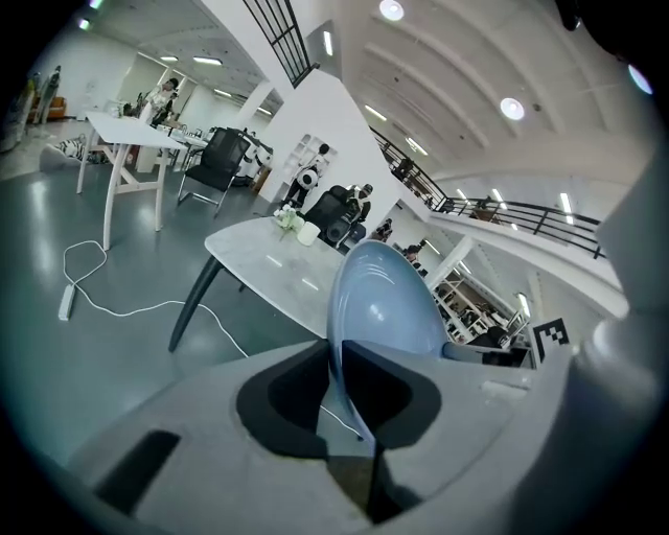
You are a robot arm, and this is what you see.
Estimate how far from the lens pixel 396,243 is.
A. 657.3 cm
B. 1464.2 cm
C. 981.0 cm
A
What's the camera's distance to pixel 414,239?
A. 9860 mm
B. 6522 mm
B
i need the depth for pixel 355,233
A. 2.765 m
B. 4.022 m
B
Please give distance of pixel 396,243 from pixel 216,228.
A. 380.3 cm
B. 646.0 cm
B
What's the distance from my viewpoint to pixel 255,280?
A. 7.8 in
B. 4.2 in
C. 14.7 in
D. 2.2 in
C
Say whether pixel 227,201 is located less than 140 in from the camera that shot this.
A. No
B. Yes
B
